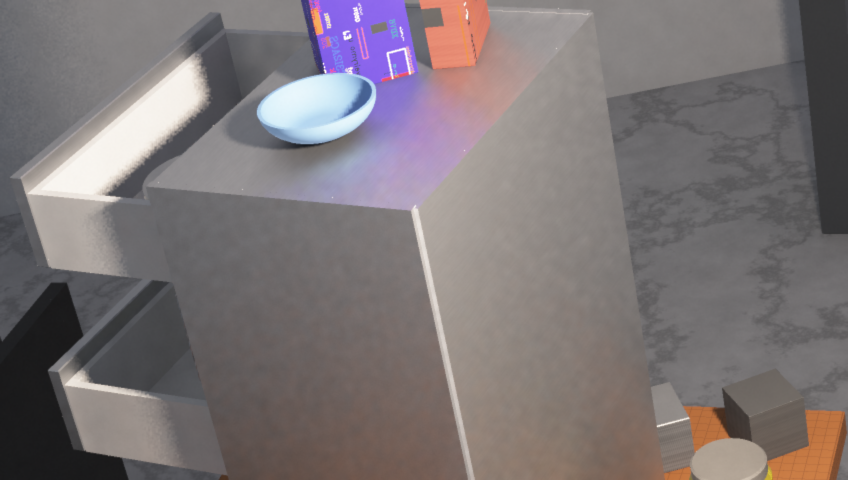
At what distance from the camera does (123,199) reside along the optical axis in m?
1.655

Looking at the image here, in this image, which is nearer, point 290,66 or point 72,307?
point 290,66

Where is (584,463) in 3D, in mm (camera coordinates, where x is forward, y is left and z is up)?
(1807, -141, -197)

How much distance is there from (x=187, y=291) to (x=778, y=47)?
2.906 m

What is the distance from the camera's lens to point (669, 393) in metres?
2.012

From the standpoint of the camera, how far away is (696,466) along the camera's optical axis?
1833 millimetres

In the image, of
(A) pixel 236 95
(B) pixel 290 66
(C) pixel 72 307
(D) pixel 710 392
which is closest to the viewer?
(B) pixel 290 66

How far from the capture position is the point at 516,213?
1.643 metres

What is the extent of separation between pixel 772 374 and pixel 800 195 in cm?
193.1

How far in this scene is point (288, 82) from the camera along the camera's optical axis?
173.0 cm

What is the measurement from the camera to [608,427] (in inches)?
72.76

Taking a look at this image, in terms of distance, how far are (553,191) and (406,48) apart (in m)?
0.170

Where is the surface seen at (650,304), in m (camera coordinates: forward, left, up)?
(3.654, -0.404, -0.115)

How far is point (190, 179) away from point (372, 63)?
0.189 m

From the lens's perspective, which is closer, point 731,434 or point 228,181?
point 228,181

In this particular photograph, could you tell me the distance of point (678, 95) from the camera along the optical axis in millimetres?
4340

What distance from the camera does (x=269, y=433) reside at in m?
1.695
